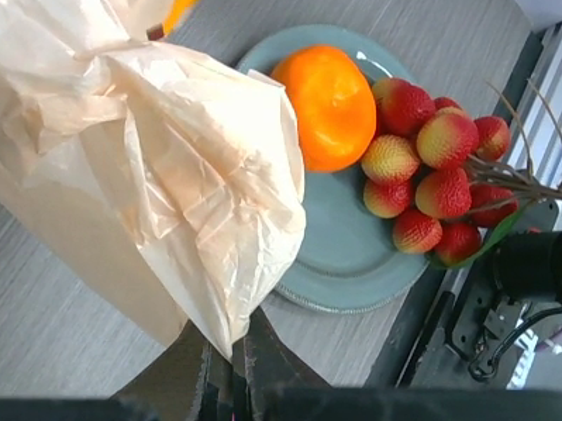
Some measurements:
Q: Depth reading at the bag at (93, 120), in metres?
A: 0.111 metres
